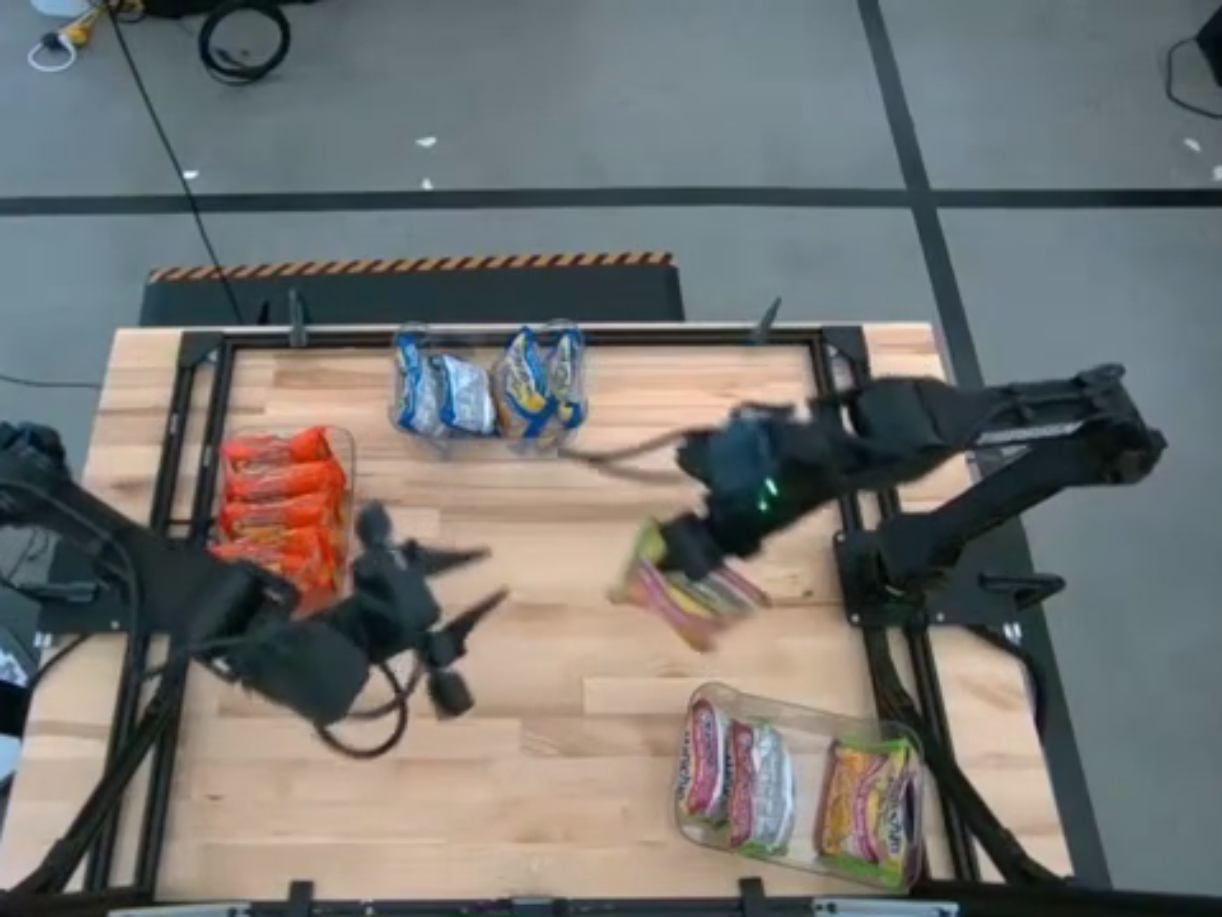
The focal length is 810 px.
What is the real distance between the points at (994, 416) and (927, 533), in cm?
30.8
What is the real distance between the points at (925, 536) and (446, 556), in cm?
55.1
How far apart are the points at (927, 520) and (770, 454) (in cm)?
40.7
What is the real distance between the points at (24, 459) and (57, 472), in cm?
2.5
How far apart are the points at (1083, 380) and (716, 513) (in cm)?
30.1
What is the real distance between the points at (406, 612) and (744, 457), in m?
0.270
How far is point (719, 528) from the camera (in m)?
0.691
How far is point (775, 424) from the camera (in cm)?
58.5
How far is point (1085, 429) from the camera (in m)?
0.631
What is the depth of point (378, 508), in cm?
64.1
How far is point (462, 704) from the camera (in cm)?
61.1
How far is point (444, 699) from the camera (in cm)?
61.6
